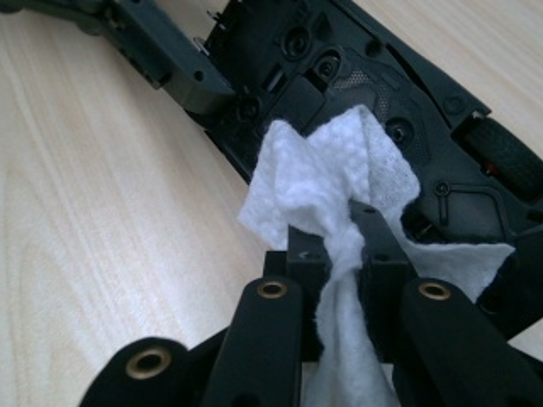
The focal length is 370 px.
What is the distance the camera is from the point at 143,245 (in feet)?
0.469

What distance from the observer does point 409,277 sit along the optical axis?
0.074 meters

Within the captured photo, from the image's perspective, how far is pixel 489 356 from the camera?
0.166ft

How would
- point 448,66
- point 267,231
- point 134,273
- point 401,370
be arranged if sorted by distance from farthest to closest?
point 448,66
point 134,273
point 267,231
point 401,370

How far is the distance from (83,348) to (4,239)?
0.057 m

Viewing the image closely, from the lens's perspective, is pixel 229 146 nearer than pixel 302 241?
No

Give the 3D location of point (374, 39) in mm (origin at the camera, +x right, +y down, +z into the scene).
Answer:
(26, -41, 91)

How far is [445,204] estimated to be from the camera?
0.091 metres

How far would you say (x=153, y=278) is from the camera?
136 millimetres

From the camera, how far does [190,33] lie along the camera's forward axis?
20.3 centimetres

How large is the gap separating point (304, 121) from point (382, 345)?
2.54 inches

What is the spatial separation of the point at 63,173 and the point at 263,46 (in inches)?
3.93

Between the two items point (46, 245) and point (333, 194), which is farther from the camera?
point (46, 245)

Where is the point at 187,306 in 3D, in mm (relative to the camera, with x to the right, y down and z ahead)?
(-29, 36, 130)

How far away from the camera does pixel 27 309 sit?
0.133 m

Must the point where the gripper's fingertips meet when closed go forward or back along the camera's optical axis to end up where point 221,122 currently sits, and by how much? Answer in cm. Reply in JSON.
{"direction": "forward", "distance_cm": 3.5}

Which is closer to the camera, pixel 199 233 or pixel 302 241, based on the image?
pixel 302 241

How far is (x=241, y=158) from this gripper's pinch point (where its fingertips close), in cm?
4.8

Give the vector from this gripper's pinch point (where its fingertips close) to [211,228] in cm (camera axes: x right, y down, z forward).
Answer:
(-3.9, 0.3, 3.3)

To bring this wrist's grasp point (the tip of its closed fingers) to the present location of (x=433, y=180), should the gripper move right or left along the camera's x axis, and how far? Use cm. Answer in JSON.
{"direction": "right", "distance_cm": 2.3}

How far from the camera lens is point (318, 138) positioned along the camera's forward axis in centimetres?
9.0

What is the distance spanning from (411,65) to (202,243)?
0.309ft

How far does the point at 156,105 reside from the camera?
0.178 metres

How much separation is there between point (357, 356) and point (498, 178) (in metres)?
0.062

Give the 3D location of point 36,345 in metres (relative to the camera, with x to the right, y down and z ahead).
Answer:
(-0.078, 0.047, 0.127)

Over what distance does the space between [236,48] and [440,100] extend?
0.263 ft

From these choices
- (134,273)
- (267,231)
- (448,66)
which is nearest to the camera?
(267,231)
